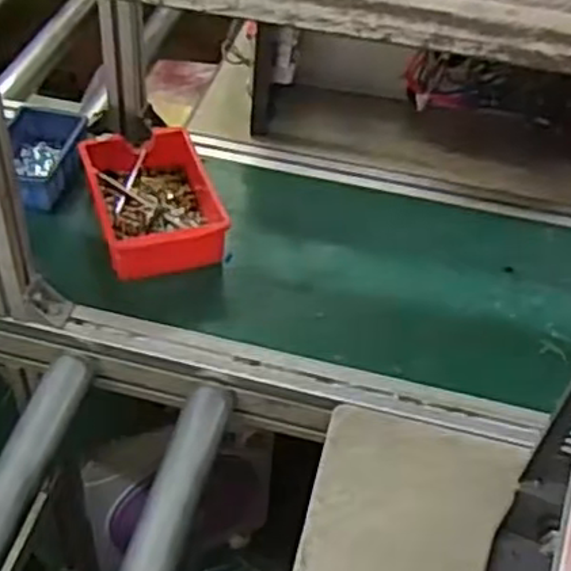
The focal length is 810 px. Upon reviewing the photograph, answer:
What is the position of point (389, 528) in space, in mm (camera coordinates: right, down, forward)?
(90, 211, 691)

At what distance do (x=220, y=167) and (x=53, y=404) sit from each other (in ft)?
1.304

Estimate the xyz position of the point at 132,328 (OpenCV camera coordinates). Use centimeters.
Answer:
(-16.2, 4.7, 84.0)

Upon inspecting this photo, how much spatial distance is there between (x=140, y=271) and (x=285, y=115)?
0.366 metres

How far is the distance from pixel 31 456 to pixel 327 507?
0.279 m

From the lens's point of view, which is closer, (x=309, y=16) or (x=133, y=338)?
(x=309, y=16)

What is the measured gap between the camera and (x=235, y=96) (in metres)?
1.124

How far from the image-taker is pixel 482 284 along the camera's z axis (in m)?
0.912

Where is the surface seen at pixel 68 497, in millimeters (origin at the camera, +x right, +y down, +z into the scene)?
(-332, 324, 1186)

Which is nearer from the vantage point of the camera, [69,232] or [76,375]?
[76,375]

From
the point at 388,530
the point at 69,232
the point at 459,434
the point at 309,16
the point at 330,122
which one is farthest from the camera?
the point at 330,122

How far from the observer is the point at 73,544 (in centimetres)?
120.5

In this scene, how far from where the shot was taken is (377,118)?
114.3 centimetres

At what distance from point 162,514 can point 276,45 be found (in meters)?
0.618

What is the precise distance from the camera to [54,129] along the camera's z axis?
3.407 feet

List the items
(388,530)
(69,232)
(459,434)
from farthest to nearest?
(69,232)
(459,434)
(388,530)

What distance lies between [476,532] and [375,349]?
21.5 centimetres

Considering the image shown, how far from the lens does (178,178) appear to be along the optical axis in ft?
3.208

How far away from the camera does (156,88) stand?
137.5 cm

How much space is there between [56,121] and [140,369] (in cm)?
38.9

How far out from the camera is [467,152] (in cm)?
108.1

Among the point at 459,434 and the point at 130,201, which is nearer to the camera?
the point at 459,434

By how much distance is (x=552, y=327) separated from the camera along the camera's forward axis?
87.2cm
